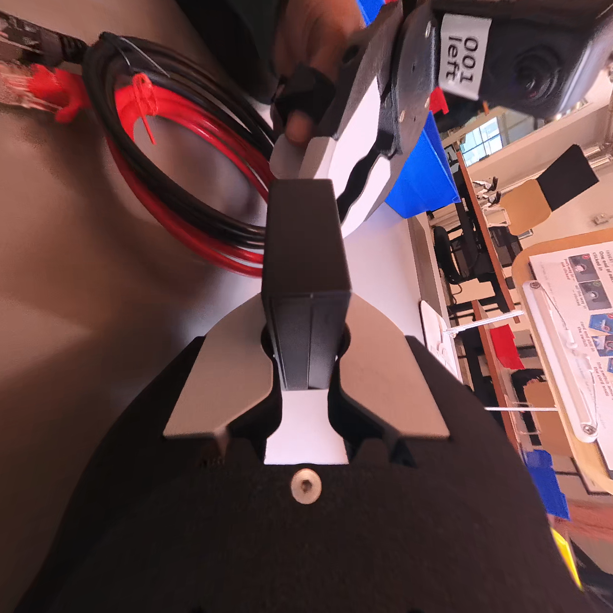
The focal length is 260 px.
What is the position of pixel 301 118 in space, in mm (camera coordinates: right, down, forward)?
(-3, -100, 136)

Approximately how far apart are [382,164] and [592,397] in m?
0.40

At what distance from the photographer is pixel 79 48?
113mm

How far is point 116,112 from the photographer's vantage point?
108 mm

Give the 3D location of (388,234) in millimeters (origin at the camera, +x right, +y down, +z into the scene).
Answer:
(138, -121, 434)

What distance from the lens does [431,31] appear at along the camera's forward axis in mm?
146

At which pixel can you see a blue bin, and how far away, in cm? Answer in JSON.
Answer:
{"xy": [421, 172], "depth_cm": 39.1}

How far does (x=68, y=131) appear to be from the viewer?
11.5cm

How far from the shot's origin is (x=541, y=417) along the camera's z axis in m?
1.34

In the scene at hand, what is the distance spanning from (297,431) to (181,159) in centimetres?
18.7

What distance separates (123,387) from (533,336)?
0.48 metres

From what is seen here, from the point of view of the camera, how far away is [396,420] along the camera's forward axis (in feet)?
0.22

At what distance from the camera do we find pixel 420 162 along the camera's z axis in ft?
1.21

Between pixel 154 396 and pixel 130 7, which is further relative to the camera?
pixel 130 7

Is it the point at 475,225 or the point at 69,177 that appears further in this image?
the point at 475,225

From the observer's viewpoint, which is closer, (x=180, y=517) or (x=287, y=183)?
(x=180, y=517)

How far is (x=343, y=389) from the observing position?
0.07 m

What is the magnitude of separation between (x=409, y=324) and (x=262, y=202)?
29.7 centimetres

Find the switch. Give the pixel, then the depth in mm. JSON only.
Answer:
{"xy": [303, 238], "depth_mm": 75}
